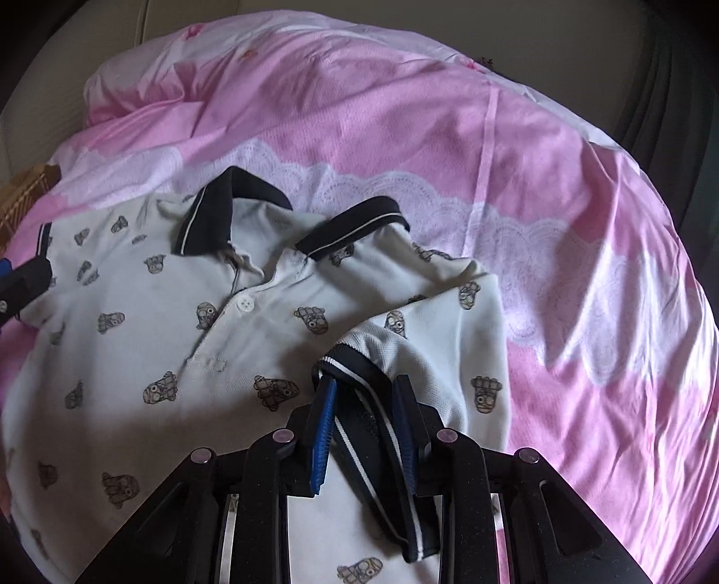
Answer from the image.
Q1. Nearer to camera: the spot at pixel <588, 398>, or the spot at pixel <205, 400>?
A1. The spot at pixel <205, 400>.

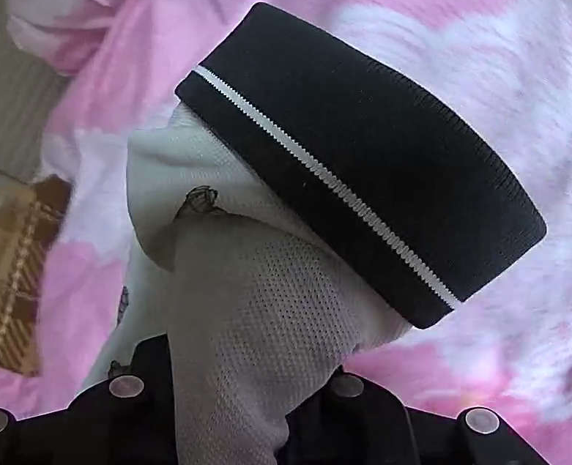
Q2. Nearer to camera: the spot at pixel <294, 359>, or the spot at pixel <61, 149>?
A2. The spot at pixel <294, 359>.

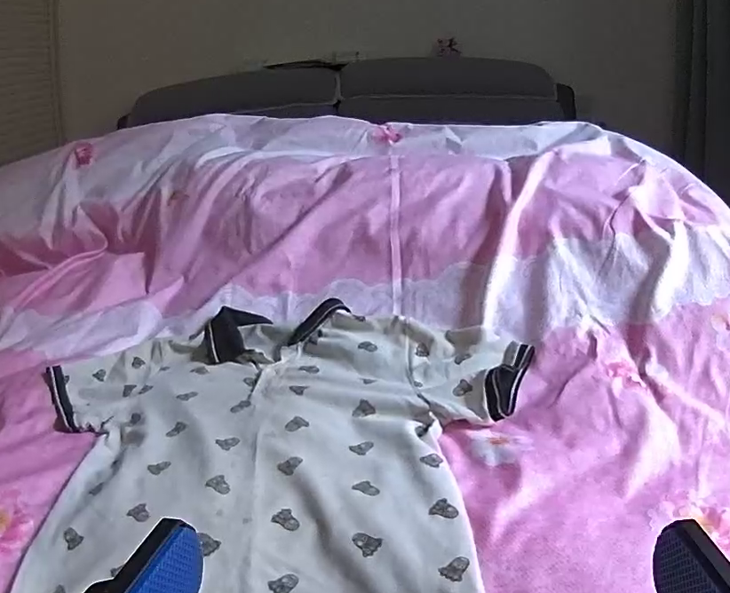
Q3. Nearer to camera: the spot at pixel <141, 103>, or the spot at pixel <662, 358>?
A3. The spot at pixel <662, 358>.

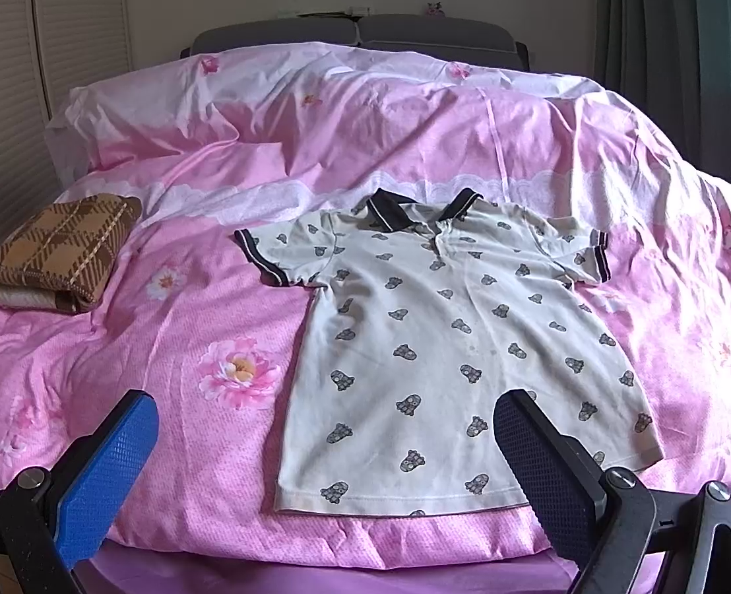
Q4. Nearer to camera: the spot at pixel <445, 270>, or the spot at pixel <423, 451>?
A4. The spot at pixel <423, 451>.

